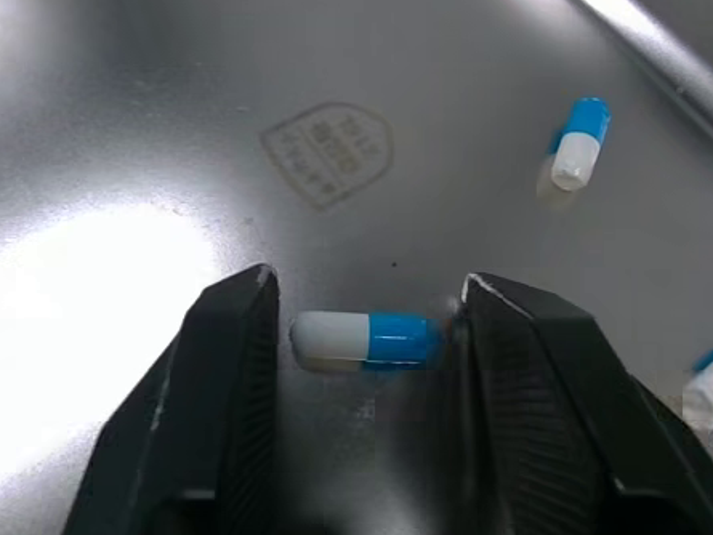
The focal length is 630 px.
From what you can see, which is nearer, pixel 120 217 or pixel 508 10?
pixel 120 217

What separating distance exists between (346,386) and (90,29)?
8.5 cm

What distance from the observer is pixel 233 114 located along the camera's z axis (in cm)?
11.6

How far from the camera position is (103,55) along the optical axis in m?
0.116

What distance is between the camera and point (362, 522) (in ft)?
0.301

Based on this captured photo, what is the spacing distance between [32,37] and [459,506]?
0.113m

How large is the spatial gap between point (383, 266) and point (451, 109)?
0.126 ft

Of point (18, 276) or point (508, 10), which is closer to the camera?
point (18, 276)

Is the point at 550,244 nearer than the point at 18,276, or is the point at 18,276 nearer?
the point at 18,276

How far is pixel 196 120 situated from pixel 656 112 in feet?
0.318

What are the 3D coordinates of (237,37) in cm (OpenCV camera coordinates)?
(-2.4, -4.6, 12.3)

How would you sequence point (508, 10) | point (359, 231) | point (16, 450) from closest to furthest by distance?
1. point (16, 450)
2. point (359, 231)
3. point (508, 10)

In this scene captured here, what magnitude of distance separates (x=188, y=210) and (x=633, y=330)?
81 mm

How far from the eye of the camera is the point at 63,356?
9.2 centimetres

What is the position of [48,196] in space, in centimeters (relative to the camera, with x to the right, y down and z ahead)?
(-5.2, -1.2, 10.2)

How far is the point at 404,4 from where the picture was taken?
0.445 feet

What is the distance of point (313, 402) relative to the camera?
0.320 ft

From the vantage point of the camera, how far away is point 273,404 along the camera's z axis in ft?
0.299

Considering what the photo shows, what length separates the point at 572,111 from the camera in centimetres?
12.6

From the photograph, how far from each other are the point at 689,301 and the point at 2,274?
0.391ft

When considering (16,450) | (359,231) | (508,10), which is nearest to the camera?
(16,450)

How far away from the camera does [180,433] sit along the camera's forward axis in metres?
0.061

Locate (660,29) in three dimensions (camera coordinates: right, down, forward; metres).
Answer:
(0.070, -0.055, 0.144)
